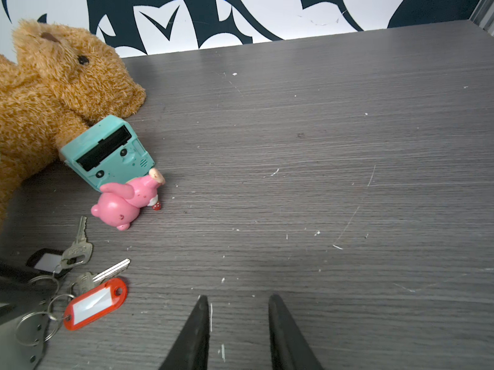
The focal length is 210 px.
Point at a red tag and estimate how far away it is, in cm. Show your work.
Position in the image: (104, 298)
Edge pixels: (87, 291), (101, 317)
Span in the image = sqrt((101 - 87)^2 + (317 - 291)^2) = 30 px
True span ≈ 2.3 cm
Distance from the camera = focal length * true span / span in the image = 210 * 2.3 / 30 = 16.1 cm
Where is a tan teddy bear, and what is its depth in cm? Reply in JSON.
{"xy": [32, 103], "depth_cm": 23.4}
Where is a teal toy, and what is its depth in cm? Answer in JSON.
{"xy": [108, 156], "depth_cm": 20.3}
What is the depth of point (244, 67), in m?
0.364
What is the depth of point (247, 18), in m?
0.417
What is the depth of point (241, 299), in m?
0.156
